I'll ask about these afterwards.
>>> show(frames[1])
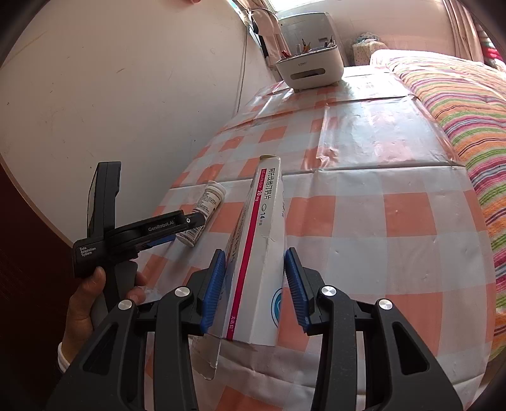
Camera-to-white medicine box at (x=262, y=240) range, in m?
0.12 m

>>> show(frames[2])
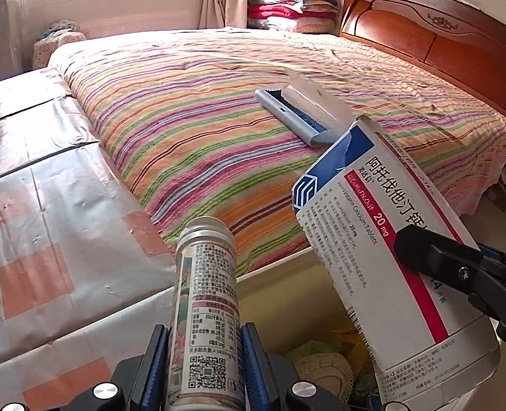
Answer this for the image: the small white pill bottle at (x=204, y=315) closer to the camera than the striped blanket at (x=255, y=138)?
yep

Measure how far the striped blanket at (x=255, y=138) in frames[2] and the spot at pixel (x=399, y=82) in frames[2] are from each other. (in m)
0.90 m

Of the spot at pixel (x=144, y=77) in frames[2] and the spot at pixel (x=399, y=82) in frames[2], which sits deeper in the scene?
the spot at pixel (x=399, y=82) in frames[2]

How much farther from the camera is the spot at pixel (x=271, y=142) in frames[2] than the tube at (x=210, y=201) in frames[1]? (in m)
0.08 m

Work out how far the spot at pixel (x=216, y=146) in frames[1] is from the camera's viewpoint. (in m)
0.49 m

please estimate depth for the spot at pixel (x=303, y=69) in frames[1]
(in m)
0.45 m

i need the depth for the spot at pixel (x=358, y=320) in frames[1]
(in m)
0.06 m

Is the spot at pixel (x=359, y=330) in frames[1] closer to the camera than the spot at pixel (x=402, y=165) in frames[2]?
yep

